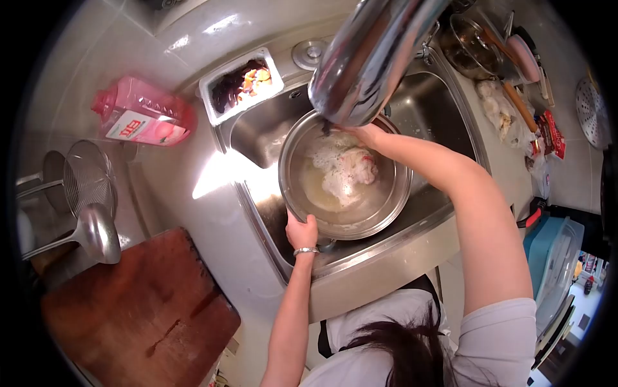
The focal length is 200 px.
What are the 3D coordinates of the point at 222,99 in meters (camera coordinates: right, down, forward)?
(-0.181, -0.183, 0.316)

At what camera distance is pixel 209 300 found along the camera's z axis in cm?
32.8

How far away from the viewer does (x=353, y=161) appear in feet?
1.840

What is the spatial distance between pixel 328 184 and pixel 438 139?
1.289 ft

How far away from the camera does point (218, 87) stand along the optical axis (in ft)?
1.026

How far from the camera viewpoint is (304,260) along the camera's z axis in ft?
1.242

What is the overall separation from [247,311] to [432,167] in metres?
0.478

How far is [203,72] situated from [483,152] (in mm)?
684

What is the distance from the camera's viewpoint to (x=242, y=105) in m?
0.313

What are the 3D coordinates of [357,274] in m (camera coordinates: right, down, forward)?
(0.086, 0.167, 0.385)

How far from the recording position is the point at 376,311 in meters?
0.368

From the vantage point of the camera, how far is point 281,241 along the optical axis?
0.455m

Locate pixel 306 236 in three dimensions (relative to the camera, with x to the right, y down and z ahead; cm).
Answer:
(-2.1, 8.3, 39.1)

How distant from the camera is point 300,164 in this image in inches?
21.82

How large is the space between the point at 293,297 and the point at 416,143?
0.347 metres

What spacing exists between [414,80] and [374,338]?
584 mm

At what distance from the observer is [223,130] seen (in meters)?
0.383
